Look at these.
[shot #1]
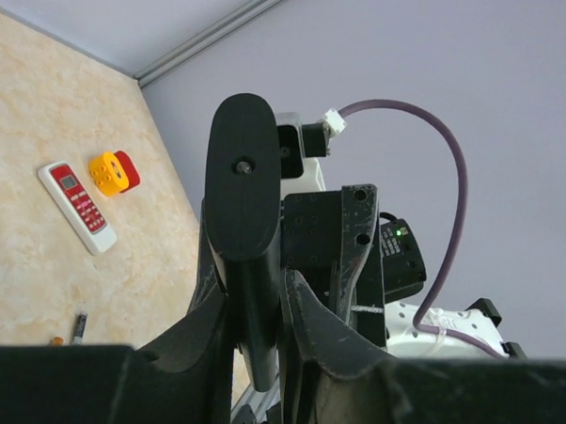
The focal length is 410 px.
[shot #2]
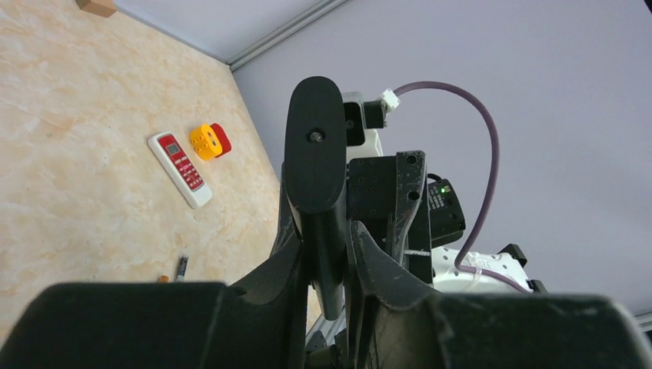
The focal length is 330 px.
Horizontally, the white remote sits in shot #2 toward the left.
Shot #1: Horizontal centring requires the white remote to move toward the right.
